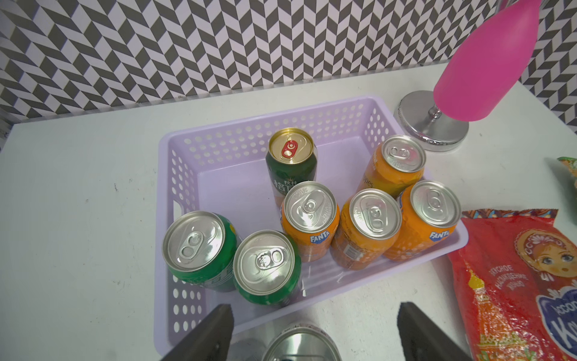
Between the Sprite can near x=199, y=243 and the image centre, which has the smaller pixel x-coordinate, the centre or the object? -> The object
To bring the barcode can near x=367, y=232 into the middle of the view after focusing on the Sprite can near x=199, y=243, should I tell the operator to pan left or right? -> Right
